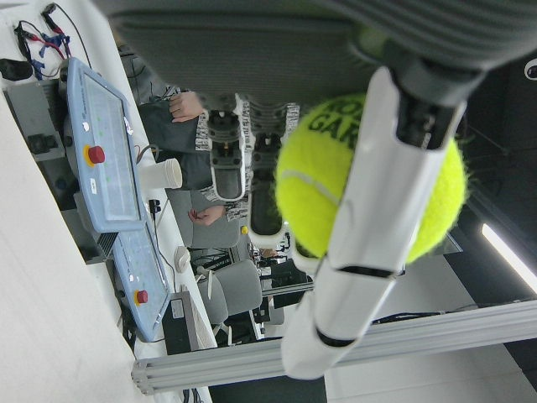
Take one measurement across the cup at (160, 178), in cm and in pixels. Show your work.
Actual size ≈ 6.3 cm
Edges: (160, 163), (160, 188)
Size in the image = 188 − 163 = 25 px
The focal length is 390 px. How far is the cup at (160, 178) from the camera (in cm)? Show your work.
Distance from the camera = focal length × actual size / size in the image = 390 × 6.3 / 25 = 98.3 cm
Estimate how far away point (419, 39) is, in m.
0.057
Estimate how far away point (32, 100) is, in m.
0.524
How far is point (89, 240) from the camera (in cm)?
56.6
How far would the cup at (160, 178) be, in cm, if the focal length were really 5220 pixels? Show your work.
Distance from the camera = focal length × actual size / size in the image = 5220 × 6.3 / 25 = 1315.4 cm
